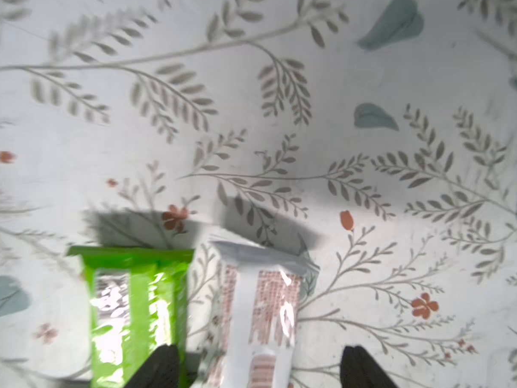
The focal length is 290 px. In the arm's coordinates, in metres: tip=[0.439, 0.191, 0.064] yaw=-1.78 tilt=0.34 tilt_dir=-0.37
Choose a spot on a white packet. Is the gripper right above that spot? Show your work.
White packet: pixel (254, 314)
Going straight down, the gripper lands at: (259, 303)
Gap right in the image ≈ -0.002 m
Gap up in the image ≈ -0.005 m
Image right, in the arm's axes = (cos(yaw), sin(yaw)) = (cos(-1.78), sin(-1.78)) = (-0.208, -0.978)
Image up, in the arm's axes = (-sin(yaw), cos(yaw)) = (0.978, -0.208)
Move = gap right · image right + gap up · image up = -0.002 · (-0.208, -0.978) + (-0.005) · (0.978, -0.208) = (-0.004, 0.003) m
Target = tip + move = (0.439, 0.191) + (-0.004, 0.003) = (0.435, 0.194) m
Distance to move = √((-0.004)² + 0.003²) = 0.005 m
Lined up (within 0.02 m)? 0.005 < 0.02, so yes
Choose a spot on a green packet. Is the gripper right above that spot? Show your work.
Green packet: pixel (130, 314)
Going straight down, the gripper lands at: (259, 303)
Gap right in the image ≈ -0.059 m
Gap up in the image ≈ -0.005 m
Image right, in the arm's axes = (cos(yaw), sin(yaw)) = (cos(-1.78), sin(-1.78)) = (-0.208, -0.978)
Image up, in the arm's axes = (-sin(yaw), cos(yaw)) = (0.978, -0.208)
Move = gap right · image right + gap up · image up = -0.059 · (-0.208, -0.978) + (-0.005) · (0.978, -0.208) = (0.007, 0.059) m
Target = tip + move = (0.439, 0.191) + (0.007, 0.059) = (0.446, 0.250) m
Distance to move = √(0.007² + 0.059²) = 0.059 m
Lined up (within 0.02 m)? 0.059 ≥ 0.02, so no
